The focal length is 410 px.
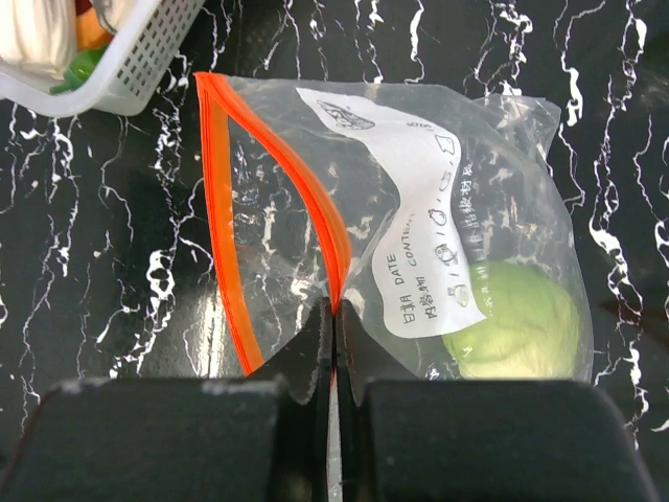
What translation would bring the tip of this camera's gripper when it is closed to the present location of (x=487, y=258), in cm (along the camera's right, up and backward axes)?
(12.6, 1.7, -19.1)

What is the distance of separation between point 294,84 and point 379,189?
125mm

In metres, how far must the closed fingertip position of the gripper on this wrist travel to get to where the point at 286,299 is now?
0.214

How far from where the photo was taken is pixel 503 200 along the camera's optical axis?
1.138 ft

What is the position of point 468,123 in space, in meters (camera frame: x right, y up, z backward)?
(0.114, 0.115, -0.356)

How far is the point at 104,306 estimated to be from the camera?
0.365 meters

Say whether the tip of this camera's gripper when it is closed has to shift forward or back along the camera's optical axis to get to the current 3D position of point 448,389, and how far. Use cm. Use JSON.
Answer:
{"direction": "back", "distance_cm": 11.5}

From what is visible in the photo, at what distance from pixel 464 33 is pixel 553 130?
0.386ft

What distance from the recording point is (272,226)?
0.363m

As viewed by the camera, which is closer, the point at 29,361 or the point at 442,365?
the point at 442,365

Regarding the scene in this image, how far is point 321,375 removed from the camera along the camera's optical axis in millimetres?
83

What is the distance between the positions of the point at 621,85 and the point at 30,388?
0.590 m

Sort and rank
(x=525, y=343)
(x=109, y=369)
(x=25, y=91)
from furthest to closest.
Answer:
(x=109, y=369) > (x=525, y=343) > (x=25, y=91)

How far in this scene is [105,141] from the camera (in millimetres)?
376

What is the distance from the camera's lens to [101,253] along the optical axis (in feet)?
1.209

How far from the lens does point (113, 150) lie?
1.229 ft

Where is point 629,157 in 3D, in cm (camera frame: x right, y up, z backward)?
(25.3, 8.5, -35.2)

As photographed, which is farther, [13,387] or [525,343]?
[13,387]

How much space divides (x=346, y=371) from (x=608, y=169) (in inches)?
14.49

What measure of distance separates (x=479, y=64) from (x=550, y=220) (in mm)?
152

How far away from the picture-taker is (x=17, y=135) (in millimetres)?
380

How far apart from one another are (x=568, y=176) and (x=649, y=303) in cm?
12.7

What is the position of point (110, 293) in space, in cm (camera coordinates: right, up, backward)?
(-20.5, -3.4, -36.5)

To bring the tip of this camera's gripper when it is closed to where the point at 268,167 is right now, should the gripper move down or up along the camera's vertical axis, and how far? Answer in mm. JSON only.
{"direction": "up", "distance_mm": 98}

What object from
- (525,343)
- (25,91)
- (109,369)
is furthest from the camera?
(109,369)

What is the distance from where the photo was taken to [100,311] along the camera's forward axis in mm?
365

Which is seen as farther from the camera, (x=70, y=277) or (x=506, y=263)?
(x=70, y=277)
